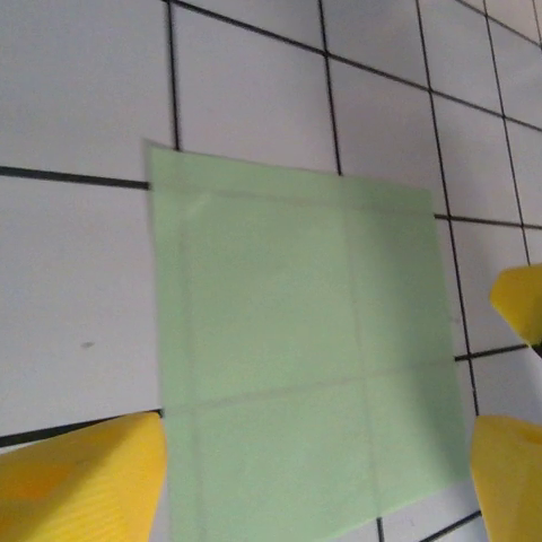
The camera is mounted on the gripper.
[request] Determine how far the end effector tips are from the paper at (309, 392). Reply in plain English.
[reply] The paper is located 14.1 cm from the end effector's fingertips.
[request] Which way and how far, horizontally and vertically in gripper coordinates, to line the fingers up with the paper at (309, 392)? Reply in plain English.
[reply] To center the paper at (309, 392) on the tool axis, the gripper moves 0.2 cm left and 8.6 cm down.
